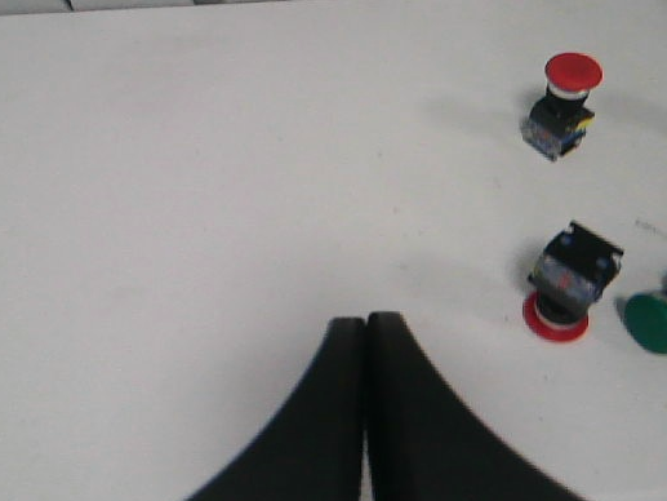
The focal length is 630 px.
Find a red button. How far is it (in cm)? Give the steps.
Location: (573, 71)
Endpoints: (546, 72), (601, 72)
Apparent size = 601 − 546 = 55 px
Physical size ≈ 3.5 cm
Distance from the camera = focal length × physical size / apparent size = 630 × 3.5 / 55 = 40.1 cm
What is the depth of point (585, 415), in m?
0.361
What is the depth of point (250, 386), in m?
0.377
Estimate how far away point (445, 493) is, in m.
0.062
